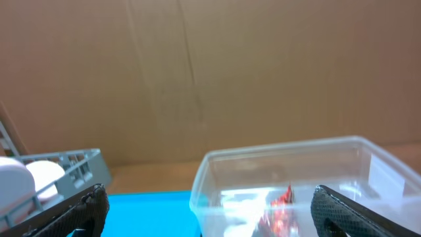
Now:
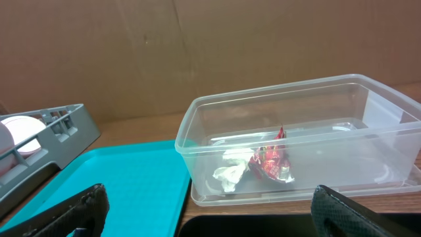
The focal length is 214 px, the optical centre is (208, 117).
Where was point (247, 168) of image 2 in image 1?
[257, 229]
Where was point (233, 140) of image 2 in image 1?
[242, 194]
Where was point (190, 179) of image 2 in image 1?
[200, 235]
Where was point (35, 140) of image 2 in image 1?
[53, 186]
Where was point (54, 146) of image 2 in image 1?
[69, 192]
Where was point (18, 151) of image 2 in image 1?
[37, 197]
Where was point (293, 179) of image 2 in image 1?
out of view
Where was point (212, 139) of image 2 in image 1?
[222, 193]
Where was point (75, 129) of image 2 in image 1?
[90, 174]
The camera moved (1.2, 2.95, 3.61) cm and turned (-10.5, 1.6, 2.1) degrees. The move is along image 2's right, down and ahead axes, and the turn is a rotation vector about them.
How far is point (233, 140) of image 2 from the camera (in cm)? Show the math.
Match in image 1: (242, 194)
Lens distortion: small
Without the rotation = (242, 194) rotated by (10.5, -1.6, -2.1) degrees = (236, 151)
Disparity in y = 151 - 140 = 11 px
Pixels from centre = 151 - 117 = 34 px
Depth = (focal length * move down - pixels from centre * move ahead) / disparity = (214 * 2.95 - 34 * 3.61) / 11 = (631.3 - 122.74) / 11 = 508.56 / 11 = 46.2 cm
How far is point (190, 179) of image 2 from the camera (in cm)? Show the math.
Match in image 1: (200, 235)
Lens distortion: small
Without the rotation = (200, 235) rotated by (10.5, -1.6, -2.1) degrees = (198, 188)
Disparity in y = 188 - 179 = 9 px, too small to triangulate
Depth by eye ≈ 37.6 cm
